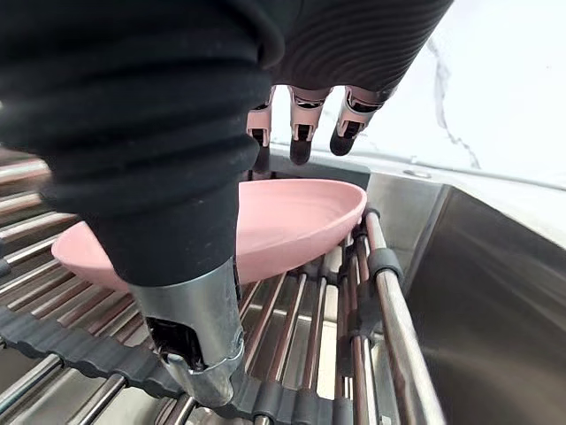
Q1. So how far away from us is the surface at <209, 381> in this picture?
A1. around 2.9 in

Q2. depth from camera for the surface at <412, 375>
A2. around 2.1 in

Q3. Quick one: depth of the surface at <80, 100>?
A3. around 1.5 in

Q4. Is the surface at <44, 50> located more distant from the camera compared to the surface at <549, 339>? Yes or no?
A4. no

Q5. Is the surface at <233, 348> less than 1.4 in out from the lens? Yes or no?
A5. no

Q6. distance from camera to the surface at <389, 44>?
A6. around 2.6 in

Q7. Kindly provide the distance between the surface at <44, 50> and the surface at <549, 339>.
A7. around 8.5 in

